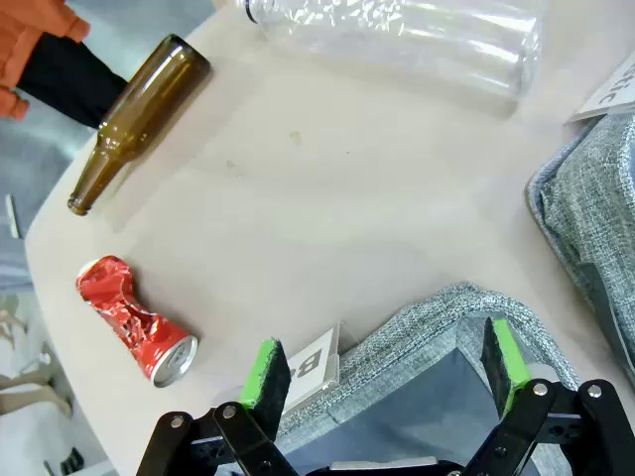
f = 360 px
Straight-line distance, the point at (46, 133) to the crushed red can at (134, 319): 86.7 in.
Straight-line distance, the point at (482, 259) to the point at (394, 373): 3.8 in.
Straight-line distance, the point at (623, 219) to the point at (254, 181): 9.6 in.
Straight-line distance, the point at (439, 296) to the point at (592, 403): 6.1 in.
